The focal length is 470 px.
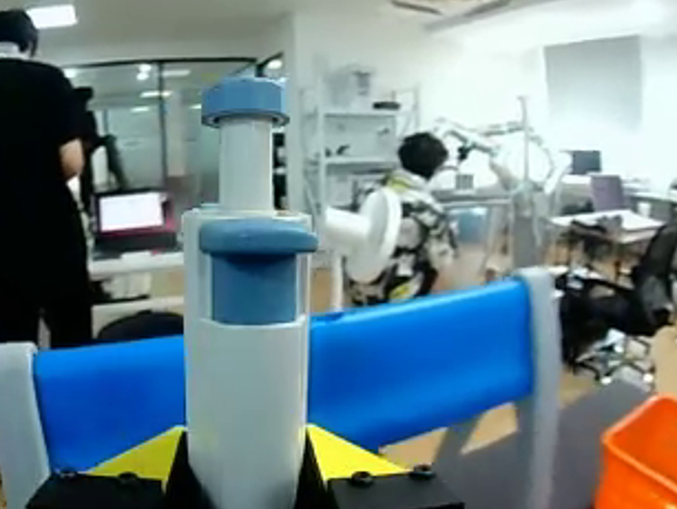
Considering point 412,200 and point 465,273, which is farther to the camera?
point 465,273

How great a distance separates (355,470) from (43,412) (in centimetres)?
13.4

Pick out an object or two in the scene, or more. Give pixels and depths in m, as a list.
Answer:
- pipette (246,368): 0.086 m
- blue stand (419,368): 0.229 m

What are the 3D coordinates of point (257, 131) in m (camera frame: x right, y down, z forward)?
(-0.016, -0.026, 0.096)

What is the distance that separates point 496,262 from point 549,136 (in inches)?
104.87

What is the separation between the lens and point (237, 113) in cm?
9.4

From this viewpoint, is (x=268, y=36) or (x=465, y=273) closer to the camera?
(x=465, y=273)

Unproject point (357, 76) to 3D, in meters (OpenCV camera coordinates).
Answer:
(0.242, -1.785, 4.522)

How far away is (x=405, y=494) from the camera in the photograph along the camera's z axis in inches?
3.18

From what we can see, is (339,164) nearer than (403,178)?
No

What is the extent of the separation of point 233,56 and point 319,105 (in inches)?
74.85

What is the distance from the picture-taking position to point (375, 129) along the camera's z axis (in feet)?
15.844

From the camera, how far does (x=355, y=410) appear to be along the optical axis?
213 millimetres

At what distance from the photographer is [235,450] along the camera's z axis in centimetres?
8.7

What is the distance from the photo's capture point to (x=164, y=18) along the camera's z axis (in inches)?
166.95

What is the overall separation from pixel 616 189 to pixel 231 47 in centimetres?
475.7

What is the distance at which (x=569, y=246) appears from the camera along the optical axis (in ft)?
9.957

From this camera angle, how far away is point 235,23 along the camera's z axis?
477.1cm
